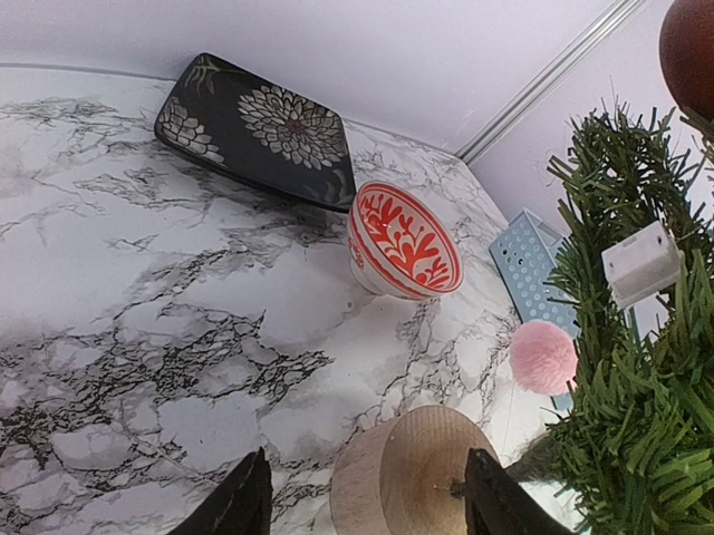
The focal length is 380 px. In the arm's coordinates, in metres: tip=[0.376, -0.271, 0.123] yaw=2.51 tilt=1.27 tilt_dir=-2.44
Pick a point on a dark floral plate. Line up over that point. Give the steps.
Dark floral plate: pixel (243, 127)
Spot straight below the gripper: (233, 504)
Gap right in the picture ≈ -0.070 m, after correcting for the viewing angle (in raw pixels, the point is right of the landing spot)
Gap up in the picture ≈ 0.312 m
Picture right, in the arm's axes = (cos(yaw), sin(yaw)) = (cos(2.51), sin(2.51)) = (-0.807, 0.590)
Picture up, in the arm's axes = (-sin(yaw), cos(yaw)) = (-0.590, -0.807)
Move = gap right * picture right + gap up * picture up = -0.070 * (-0.807, 0.590) + 0.312 * (-0.590, -0.807) = (-0.128, -0.293) m
Target = tip + move = (0.376, -0.271) + (-0.128, -0.293) = (0.248, -0.564) m
Distance to move = sqrt((-0.128)^2 + (-0.293)^2) = 0.320 m
Already lined up (within 0.02 m)? 0.320 >= 0.02, so no
